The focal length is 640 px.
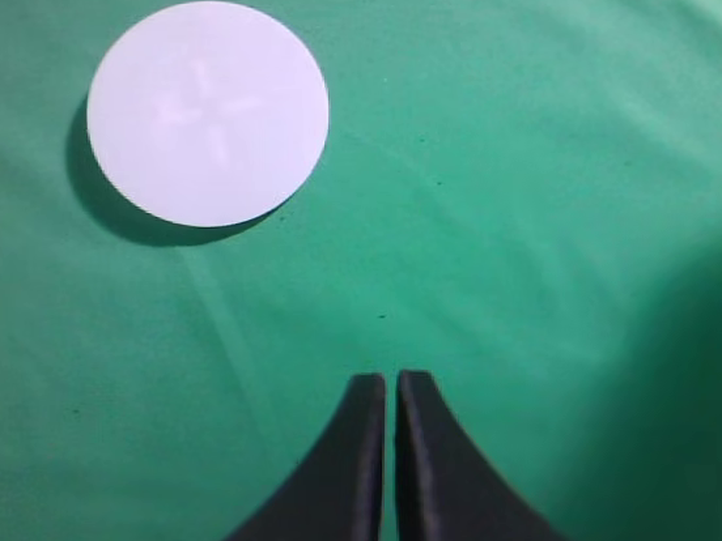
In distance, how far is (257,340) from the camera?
1.035 ft

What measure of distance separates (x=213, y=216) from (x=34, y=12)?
0.517 ft

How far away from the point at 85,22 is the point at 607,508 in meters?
0.356

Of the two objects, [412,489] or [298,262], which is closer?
[412,489]

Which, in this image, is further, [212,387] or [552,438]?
[212,387]

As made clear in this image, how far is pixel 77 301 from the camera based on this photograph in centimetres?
32.8

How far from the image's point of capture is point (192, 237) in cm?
32.7

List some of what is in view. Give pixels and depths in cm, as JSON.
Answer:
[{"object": "round white plate", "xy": [208, 114], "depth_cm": 32.7}]

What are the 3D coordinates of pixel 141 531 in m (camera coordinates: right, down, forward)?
(-0.101, 0.121, 0.308)

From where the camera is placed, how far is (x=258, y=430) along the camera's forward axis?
1.014 ft

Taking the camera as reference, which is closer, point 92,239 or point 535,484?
point 535,484

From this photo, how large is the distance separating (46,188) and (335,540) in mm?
321

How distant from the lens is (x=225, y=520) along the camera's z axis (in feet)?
1.000

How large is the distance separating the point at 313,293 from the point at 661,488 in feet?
0.592

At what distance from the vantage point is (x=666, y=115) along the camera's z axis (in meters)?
0.308

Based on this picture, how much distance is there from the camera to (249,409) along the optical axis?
1.021 feet

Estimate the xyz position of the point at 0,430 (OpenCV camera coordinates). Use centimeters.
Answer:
(-17.4, 7.7, 32.2)

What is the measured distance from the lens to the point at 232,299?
32.0 cm
